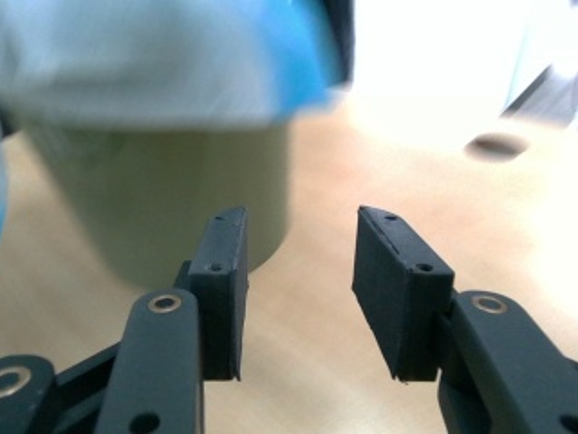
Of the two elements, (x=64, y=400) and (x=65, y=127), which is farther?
(x=65, y=127)

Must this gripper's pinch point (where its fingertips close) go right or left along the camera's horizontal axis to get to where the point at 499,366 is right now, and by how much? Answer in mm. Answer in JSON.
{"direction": "right", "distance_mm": 27}

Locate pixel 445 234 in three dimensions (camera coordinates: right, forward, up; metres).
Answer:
(0.120, 0.310, -0.013)

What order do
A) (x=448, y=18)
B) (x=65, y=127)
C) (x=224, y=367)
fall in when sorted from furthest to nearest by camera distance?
(x=448, y=18) > (x=65, y=127) > (x=224, y=367)

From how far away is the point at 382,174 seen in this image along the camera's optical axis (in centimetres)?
38.4

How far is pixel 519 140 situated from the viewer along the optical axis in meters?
0.417

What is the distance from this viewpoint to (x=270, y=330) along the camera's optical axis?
24.9 centimetres

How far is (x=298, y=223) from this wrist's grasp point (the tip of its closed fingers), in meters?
0.220

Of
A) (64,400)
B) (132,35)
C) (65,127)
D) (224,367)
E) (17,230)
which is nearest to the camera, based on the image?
(64,400)

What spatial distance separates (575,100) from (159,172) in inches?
88.33

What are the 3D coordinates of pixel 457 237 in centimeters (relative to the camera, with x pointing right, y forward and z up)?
(12.8, 30.5, -1.6)

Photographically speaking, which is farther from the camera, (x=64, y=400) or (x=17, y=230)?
(x=17, y=230)

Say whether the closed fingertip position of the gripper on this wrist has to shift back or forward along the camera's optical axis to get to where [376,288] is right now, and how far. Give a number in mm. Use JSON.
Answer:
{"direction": "back", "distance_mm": 21}

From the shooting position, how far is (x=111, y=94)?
0.164m

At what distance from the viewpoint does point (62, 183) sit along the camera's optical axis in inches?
9.10

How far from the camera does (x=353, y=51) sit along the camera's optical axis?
1.898m

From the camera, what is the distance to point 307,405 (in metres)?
0.208

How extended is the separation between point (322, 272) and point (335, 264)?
12mm

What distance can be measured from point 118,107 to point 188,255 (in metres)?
0.118

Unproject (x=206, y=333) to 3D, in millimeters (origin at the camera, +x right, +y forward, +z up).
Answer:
(-16, 78, -23)

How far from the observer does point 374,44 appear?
1839 mm

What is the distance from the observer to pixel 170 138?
204mm

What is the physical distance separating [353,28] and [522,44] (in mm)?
694

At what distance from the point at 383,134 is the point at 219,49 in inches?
12.72

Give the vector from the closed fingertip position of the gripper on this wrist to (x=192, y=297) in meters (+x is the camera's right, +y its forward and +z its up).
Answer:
(-0.021, -0.041, -0.008)

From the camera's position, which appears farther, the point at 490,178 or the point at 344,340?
the point at 490,178

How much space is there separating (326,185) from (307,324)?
0.161 meters
